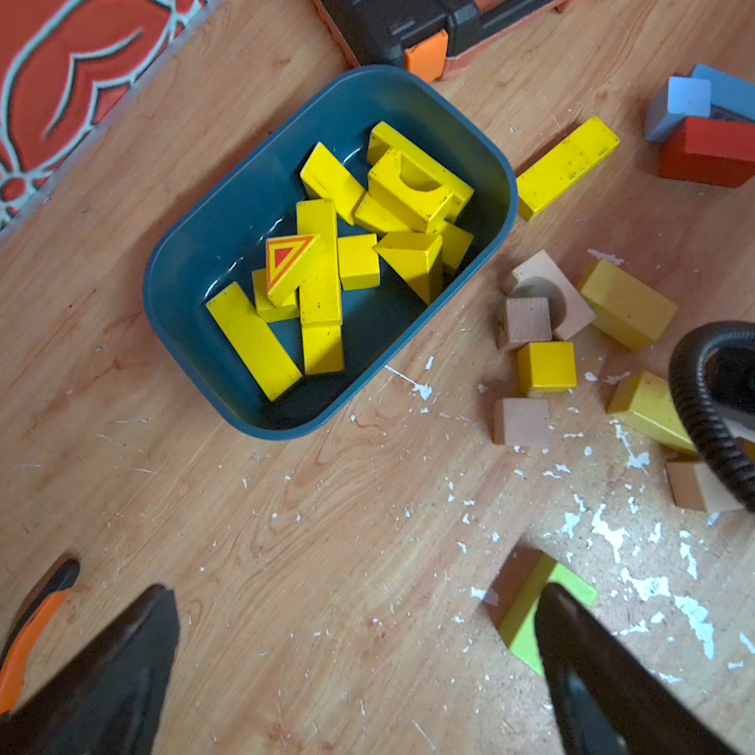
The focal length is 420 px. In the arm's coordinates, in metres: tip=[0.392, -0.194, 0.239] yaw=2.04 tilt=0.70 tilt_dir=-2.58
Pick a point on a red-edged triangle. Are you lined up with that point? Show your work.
Red-edged triangle: pixel (284, 247)
Going straight down, the gripper lands at: (377, 512)
Error right in the image ≈ -0.056 m
Error up in the image ≈ 0.165 m
Image right, in the arm's axes = (cos(yaw), sin(yaw)) = (cos(2.04), sin(2.04)) = (-0.452, 0.892)
Image up, in the arm's axes = (-sin(yaw), cos(yaw)) = (-0.892, -0.452)
Move = error right × image right + error up × image up = -0.056 × (-0.452, 0.892) + 0.165 × (-0.892, -0.452) = (-0.122, -0.125) m
Target = tip + move = (0.392, -0.194) + (-0.122, -0.125) = (0.270, -0.319) m
Distance to move = √((-0.122)² + (-0.125)²) = 0.175 m
Lined up (within 0.02 m)? 0.175 ≥ 0.02, so no
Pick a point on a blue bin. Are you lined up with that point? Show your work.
Blue bin: pixel (209, 253)
Going straight down, the gripper lands at: (377, 512)
Error right in the image ≈ -0.124 m
Error up in the image ≈ 0.182 m
Image right, in the arm's axes = (cos(yaw), sin(yaw)) = (cos(2.04), sin(2.04)) = (-0.452, 0.892)
Image up, in the arm's axes = (-sin(yaw), cos(yaw)) = (-0.892, -0.452)
Move = error right × image right + error up × image up = -0.124 × (-0.452, 0.892) + 0.182 × (-0.892, -0.452) = (-0.106, -0.193) m
Target = tip + move = (0.392, -0.194) + (-0.106, -0.193) = (0.286, -0.387) m
Distance to move = √((-0.106)² + (-0.193)²) = 0.220 m
Lined up (within 0.02 m)? 0.220 ≥ 0.02, so no
